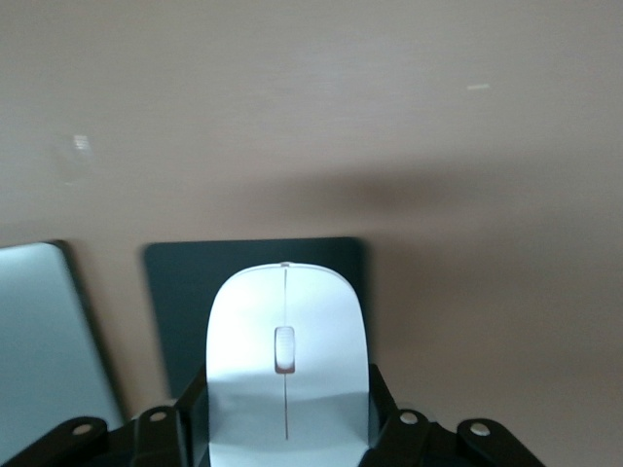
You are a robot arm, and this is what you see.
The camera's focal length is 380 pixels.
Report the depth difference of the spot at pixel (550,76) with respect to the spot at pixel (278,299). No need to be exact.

~7 centimeters

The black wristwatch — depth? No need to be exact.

I can't find the black wristwatch in this picture.

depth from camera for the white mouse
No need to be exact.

~14 centimeters

